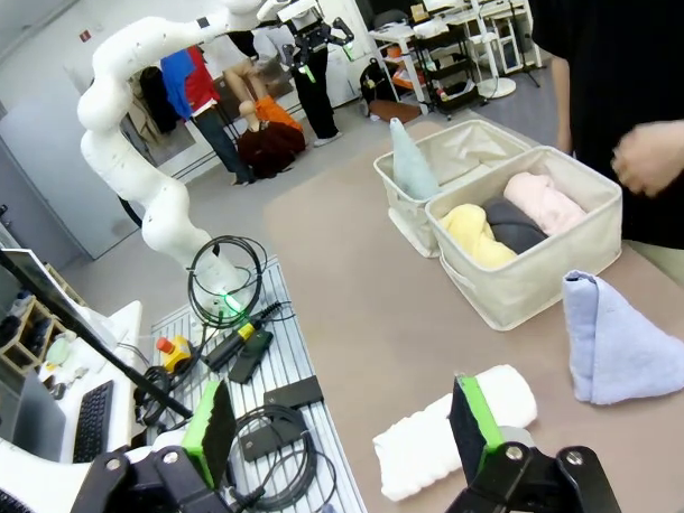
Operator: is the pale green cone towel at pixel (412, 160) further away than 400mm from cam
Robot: yes
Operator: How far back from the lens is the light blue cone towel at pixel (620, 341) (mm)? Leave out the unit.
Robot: 389
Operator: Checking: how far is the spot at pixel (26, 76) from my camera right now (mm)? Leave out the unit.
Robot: 3035
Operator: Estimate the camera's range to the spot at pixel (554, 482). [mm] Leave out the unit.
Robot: 81
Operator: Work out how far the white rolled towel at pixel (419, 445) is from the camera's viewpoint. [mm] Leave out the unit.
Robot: 452
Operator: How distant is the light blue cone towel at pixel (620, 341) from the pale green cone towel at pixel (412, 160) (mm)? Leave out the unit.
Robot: 529
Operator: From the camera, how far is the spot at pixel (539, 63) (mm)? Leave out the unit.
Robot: 3247
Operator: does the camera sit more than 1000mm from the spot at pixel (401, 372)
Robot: no
